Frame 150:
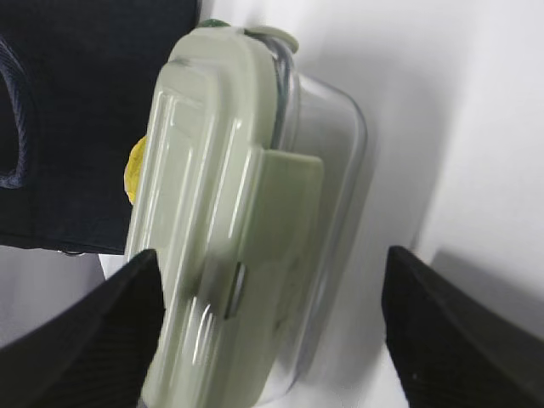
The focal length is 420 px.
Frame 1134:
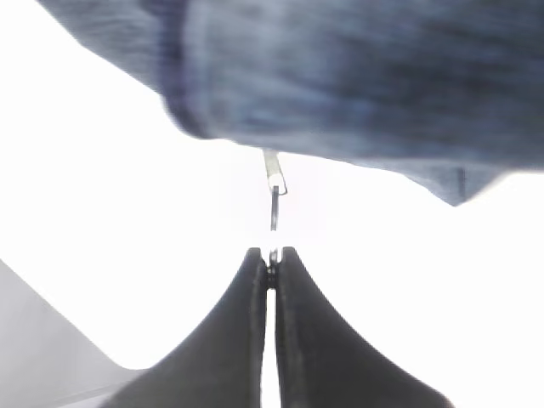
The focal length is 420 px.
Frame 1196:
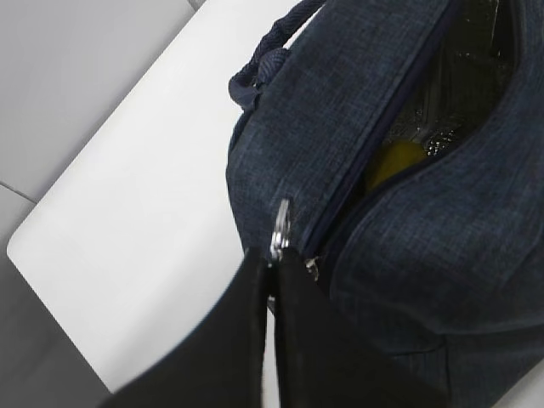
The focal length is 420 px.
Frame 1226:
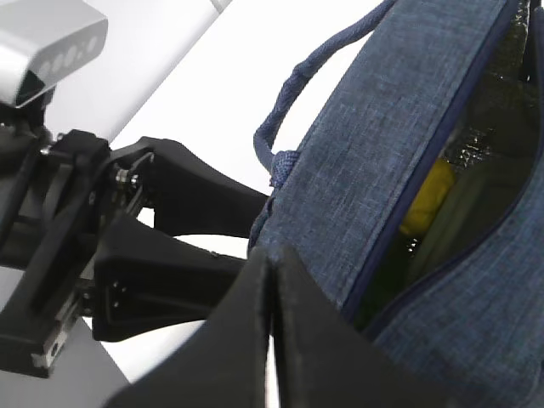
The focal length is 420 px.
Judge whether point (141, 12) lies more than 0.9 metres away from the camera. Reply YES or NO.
NO

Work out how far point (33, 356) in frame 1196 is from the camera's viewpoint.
0.648 metres

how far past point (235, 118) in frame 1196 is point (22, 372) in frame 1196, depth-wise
0.126 metres

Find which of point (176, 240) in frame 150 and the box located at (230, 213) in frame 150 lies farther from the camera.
point (176, 240) in frame 150

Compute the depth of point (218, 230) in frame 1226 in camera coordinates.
0.223 metres

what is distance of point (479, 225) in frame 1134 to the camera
0.172 metres

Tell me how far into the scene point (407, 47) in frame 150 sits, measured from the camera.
0.137 metres

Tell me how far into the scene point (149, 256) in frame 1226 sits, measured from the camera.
0.146 metres

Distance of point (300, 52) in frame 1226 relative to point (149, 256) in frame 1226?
0.459 metres

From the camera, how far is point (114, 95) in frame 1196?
0.641 metres

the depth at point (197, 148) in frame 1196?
0.522 metres

